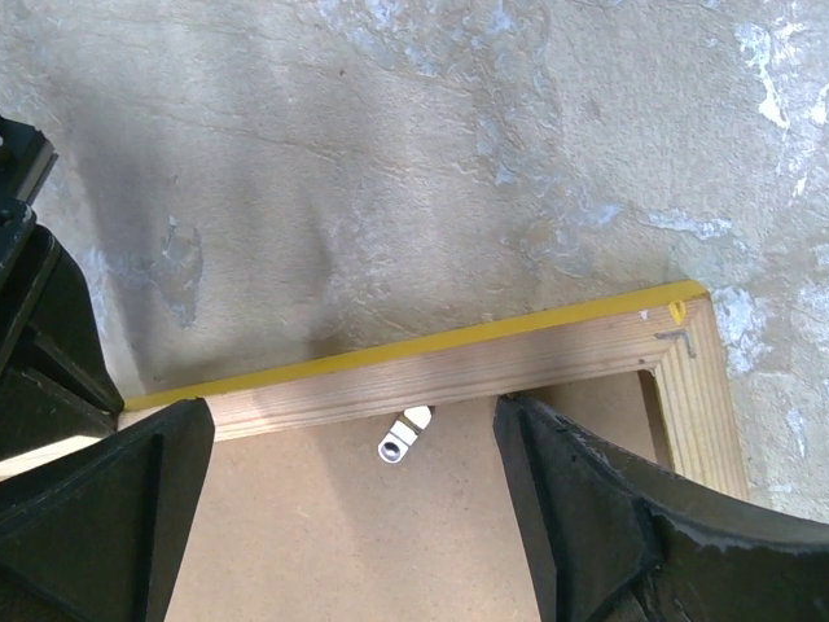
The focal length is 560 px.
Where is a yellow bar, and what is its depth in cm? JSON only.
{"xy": [627, 303], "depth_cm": 13.7}
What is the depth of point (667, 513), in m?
0.072
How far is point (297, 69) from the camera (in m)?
0.159
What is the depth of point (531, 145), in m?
0.145
